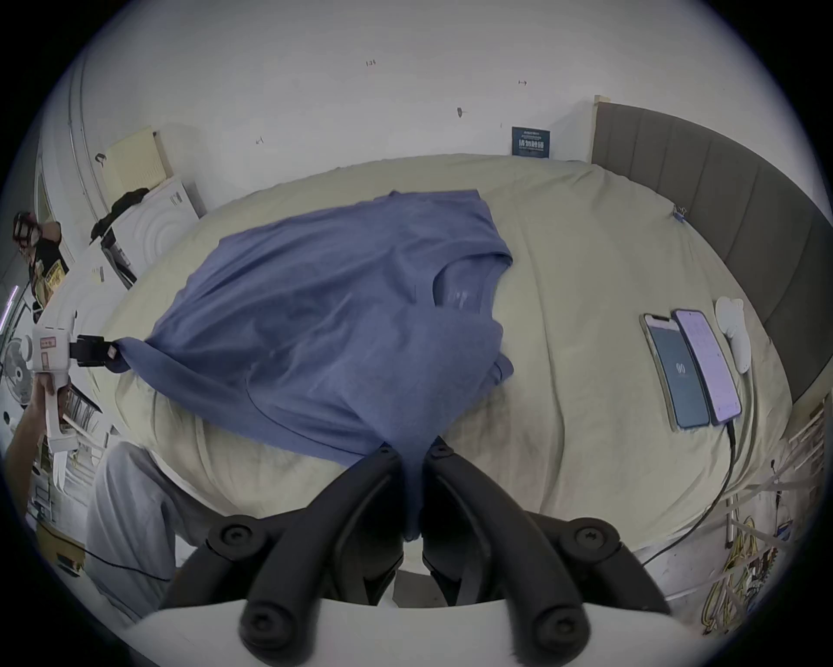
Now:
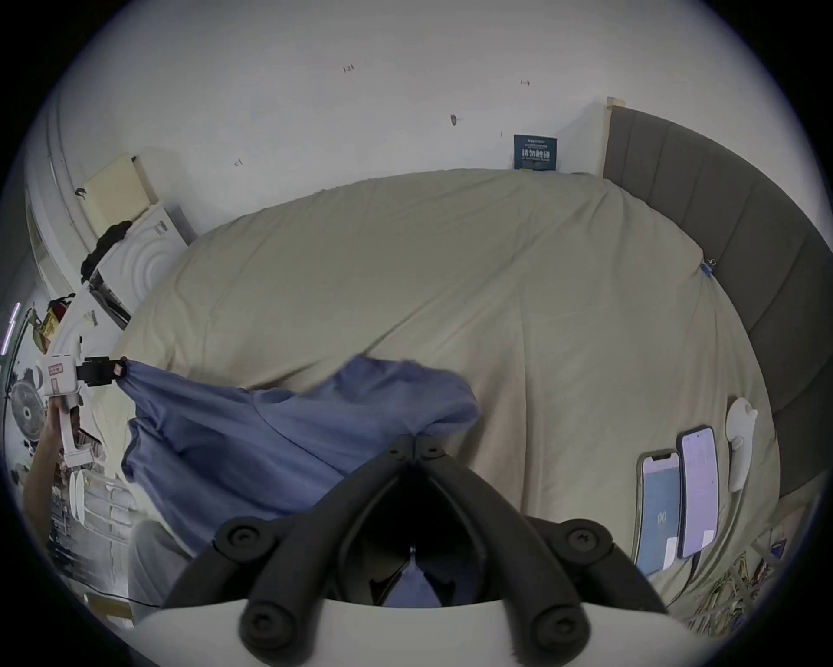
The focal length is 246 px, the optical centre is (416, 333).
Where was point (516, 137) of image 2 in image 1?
[513, 129]
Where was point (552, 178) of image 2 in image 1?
[545, 161]
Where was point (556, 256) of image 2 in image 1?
[545, 196]
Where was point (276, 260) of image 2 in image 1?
[300, 205]
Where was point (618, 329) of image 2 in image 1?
[600, 236]
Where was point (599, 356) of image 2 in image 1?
[586, 248]
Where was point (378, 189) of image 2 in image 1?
[391, 163]
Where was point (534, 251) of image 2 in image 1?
[527, 193]
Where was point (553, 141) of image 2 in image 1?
[547, 133]
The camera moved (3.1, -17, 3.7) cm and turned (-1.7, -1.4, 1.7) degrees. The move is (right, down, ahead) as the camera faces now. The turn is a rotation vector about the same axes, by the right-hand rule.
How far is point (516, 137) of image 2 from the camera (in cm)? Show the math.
In image 1: (513, 129)
Lens distortion: too large to triangulate
Depth by eye ≈ 67.8 cm
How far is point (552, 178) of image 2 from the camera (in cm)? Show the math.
In image 1: (545, 161)
Lens distortion: too large to triangulate
Depth by eye ≈ 60.1 cm
